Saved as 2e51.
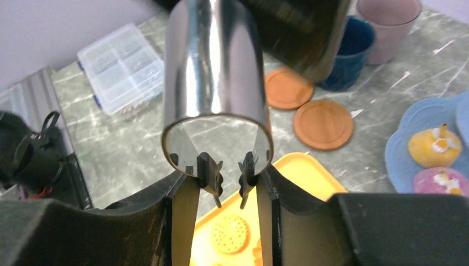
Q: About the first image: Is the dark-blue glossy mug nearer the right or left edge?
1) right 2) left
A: 1) right
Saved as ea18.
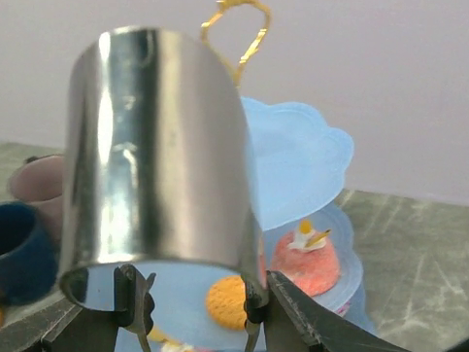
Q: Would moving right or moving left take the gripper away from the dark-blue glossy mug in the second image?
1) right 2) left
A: 1) right
